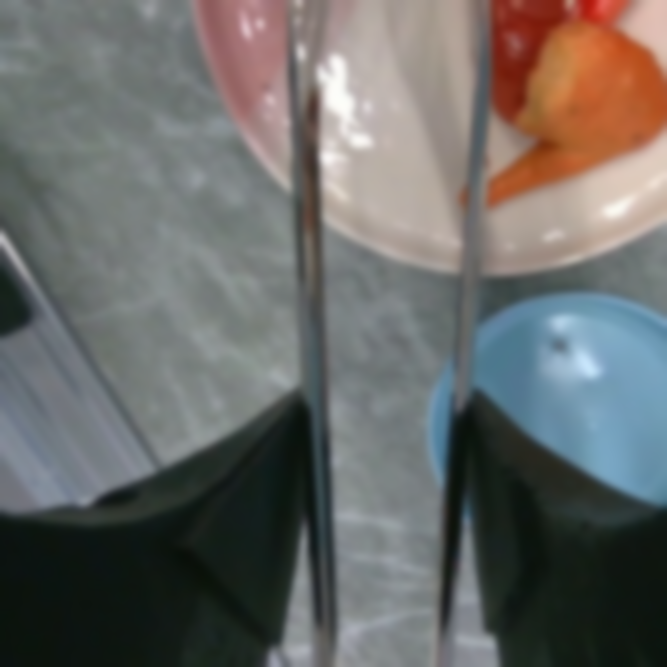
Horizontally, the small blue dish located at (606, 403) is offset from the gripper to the right.
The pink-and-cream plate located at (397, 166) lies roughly ten centimetres from the fingertips.
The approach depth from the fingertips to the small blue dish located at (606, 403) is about four centimetres.
